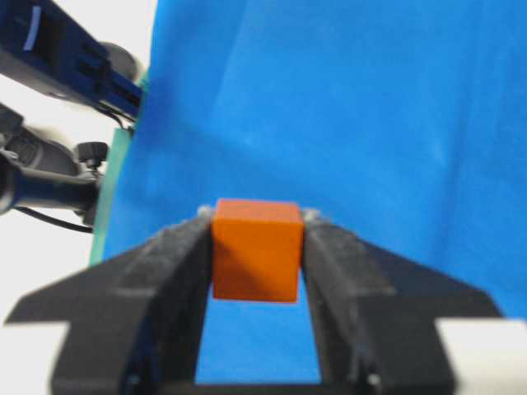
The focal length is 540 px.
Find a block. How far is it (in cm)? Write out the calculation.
Pixel: (256, 249)
Endpoints: (253, 301), (258, 201)
Apparent size = √((258 - 253)² + (301 - 201)²) = 100 px
True size ≈ 2.9 cm
Distance = focal length · true size / apparent size = 540 · 2.9 / 100 = 15.7 cm
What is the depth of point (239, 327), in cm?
37.7
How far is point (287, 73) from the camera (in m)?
0.383
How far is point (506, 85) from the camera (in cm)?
36.2
